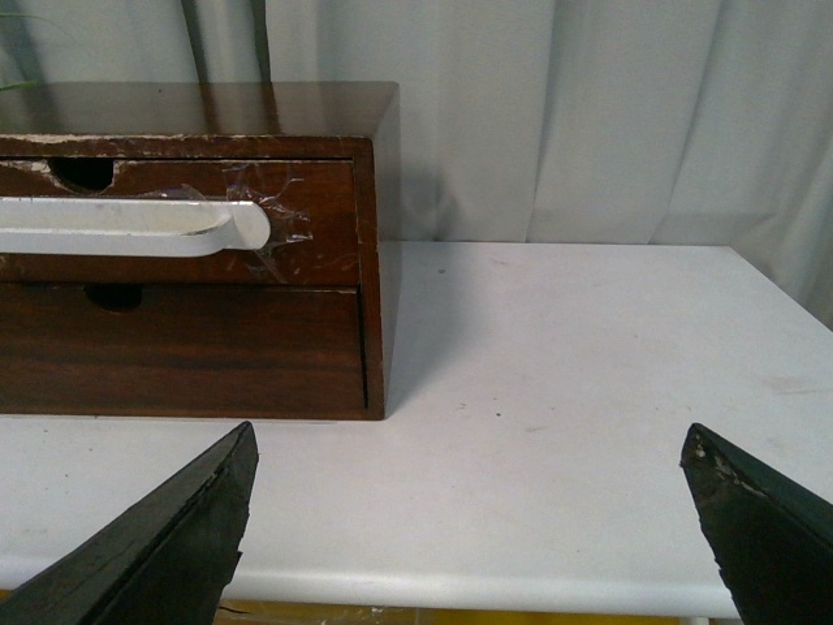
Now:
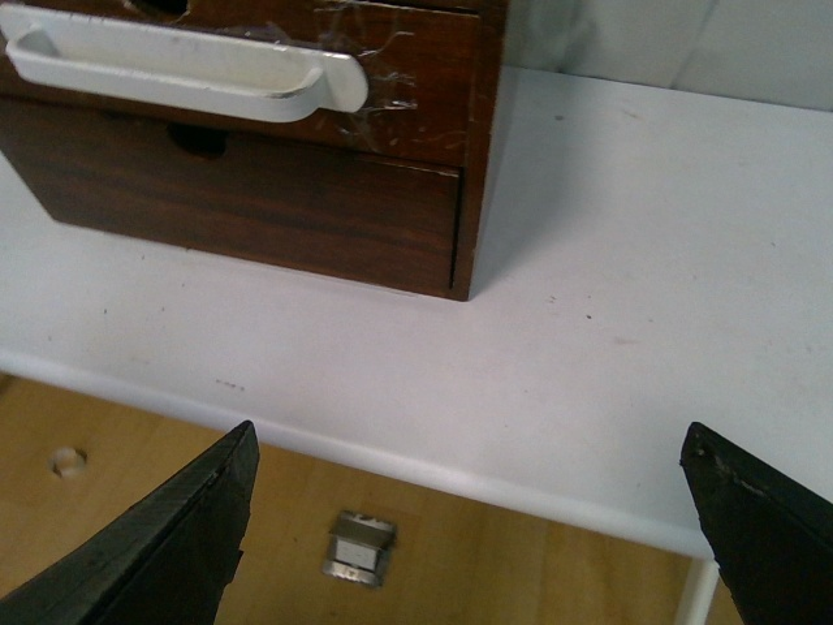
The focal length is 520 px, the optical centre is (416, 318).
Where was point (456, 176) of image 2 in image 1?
[354, 292]
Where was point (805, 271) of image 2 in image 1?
[666, 352]
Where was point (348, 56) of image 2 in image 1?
[251, 202]
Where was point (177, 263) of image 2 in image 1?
[85, 431]
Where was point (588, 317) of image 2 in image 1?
[498, 414]
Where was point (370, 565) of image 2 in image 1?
out of view
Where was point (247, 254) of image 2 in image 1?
[162, 410]
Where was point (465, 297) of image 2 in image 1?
[381, 416]
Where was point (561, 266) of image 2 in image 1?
[465, 379]
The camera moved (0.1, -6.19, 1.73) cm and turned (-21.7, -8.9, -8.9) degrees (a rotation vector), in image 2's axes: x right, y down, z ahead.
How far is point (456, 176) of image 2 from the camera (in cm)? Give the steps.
In image 1: (354, 292)
Lens distortion: small
Corrected for the turn = (354, 292) rotated by (21.7, 8.9, 8.9) degrees = (455, 78)
Parallax in y = 78 - 176 = -98 px
Pixels from centre = 78 - 318 = -240 px
Depth = (focal length * move down - pixels from centre * move ahead) / parallax = (520 * (-6.19) - (-240) * 1.73) / (-98) = (-3218.8 - (-415.2)) / (-98) = -2803.6 / (-98) = 28.6 cm
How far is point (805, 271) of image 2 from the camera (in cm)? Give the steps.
In image 1: (666, 352)
Lens distortion: small
Corrected for the turn = (666, 352) rotated by (21.7, 8.9, 8.9) degrees = (793, 195)
Parallax in y = 195 - 271 = -76 px
Pixels from centre = 195 - 318 = -123 px
Depth = (focal length * move down - pixels from centre * move ahead) / parallax = (520 * (-6.19) - (-123) * 1.73) / (-76) = (-3218.8 - (-212.79)) / (-76) = -3006.01 / (-76) = 39.6 cm
